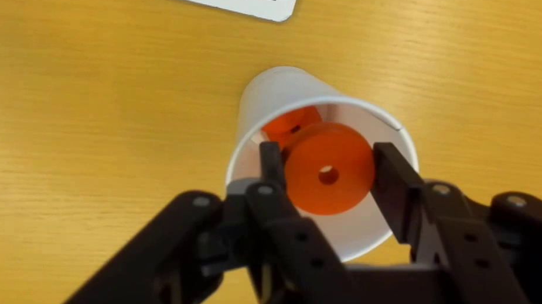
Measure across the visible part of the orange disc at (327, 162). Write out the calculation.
Actual span ≈ 3.7 cm
Edge pixels: (324, 122), (333, 214)
Apparent span = √((333 − 324)² + (214 − 122)²) = 92 px
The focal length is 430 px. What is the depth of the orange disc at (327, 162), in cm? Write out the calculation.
Distance = focal length × actual span ÷ apparent span = 430 × 3.7 ÷ 92 = 17.3 cm
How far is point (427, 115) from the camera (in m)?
0.309
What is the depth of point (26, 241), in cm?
31.5
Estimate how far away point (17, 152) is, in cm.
28.9
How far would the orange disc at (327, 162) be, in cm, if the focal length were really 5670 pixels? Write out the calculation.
Distance = focal length × actual span ÷ apparent span = 5670 × 3.7 ÷ 92 = 228.0 cm
